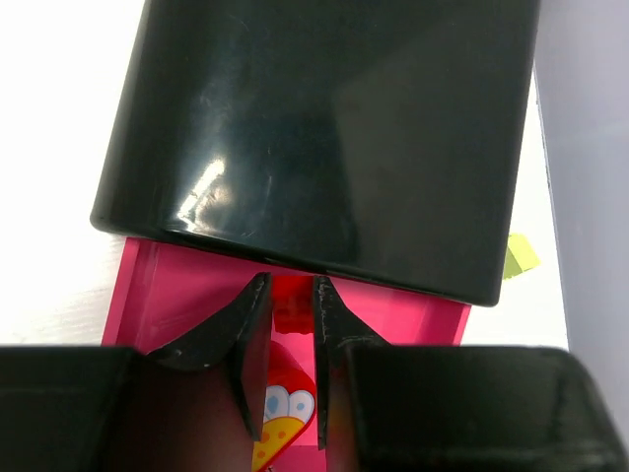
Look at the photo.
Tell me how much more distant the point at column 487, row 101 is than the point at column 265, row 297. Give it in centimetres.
6.6
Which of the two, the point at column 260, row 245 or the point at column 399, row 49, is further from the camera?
point at column 399, row 49
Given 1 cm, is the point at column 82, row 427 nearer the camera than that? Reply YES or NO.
NO
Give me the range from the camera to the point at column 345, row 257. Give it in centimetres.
14.9
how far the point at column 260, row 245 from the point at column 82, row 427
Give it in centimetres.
10.4
